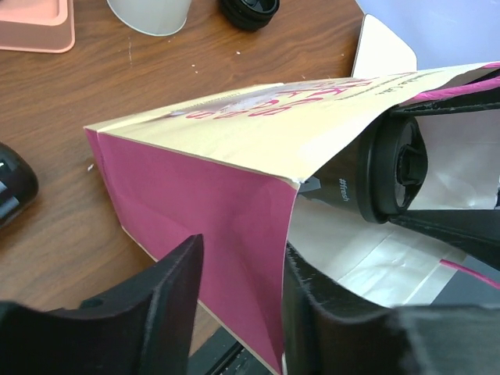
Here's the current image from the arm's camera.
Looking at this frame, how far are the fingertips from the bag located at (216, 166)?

Around 4.5 cm to the bag located at (216, 166).

